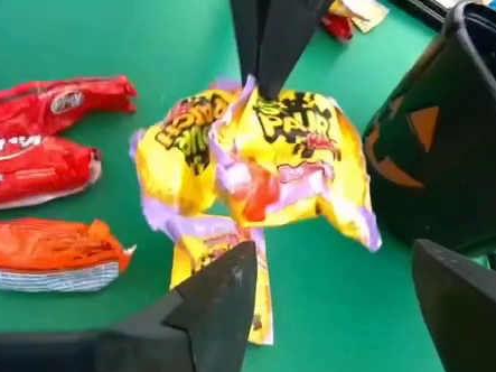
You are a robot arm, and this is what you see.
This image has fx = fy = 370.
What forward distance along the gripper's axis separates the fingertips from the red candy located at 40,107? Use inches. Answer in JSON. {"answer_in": 4.0}
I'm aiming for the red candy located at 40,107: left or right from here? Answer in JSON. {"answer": "left"}
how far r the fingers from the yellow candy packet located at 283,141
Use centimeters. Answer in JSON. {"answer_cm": 4.6}
